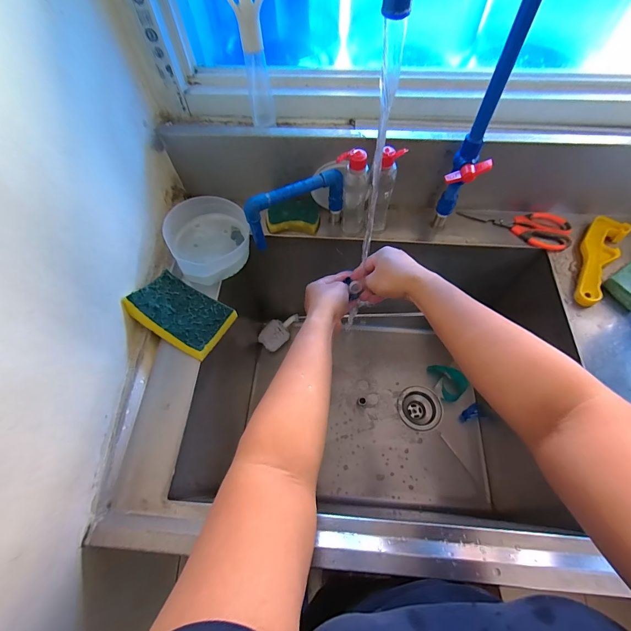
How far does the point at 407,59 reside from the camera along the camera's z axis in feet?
2.109

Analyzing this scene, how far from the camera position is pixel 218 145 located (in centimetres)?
55.8

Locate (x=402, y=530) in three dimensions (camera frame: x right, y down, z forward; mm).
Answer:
(110, 272, 406)

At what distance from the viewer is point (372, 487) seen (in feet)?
2.511

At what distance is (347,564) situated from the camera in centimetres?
37.6

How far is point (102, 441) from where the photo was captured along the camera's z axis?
42.9cm

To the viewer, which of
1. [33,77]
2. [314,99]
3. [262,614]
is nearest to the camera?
[262,614]

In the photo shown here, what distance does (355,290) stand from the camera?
541 millimetres

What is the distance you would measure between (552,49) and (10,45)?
882 millimetres

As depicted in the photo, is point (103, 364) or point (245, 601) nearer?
point (245, 601)

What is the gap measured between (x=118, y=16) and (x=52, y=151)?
29.0cm

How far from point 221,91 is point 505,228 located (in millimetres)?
590

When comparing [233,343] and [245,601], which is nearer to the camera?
[245,601]

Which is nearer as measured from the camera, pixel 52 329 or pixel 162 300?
pixel 52 329

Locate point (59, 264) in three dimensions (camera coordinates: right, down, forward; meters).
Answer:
(-0.293, -0.058, 0.368)

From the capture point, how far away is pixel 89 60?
416mm

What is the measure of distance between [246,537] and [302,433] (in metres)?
0.108

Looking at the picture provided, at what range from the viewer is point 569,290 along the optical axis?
0.564 meters

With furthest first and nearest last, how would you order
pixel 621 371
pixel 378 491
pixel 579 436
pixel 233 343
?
pixel 233 343
pixel 378 491
pixel 621 371
pixel 579 436

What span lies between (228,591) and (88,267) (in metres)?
0.402

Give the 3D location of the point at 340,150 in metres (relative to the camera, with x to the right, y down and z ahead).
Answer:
(0.043, -0.286, 0.556)

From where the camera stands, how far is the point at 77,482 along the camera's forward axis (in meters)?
0.378

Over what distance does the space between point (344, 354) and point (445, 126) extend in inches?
22.77
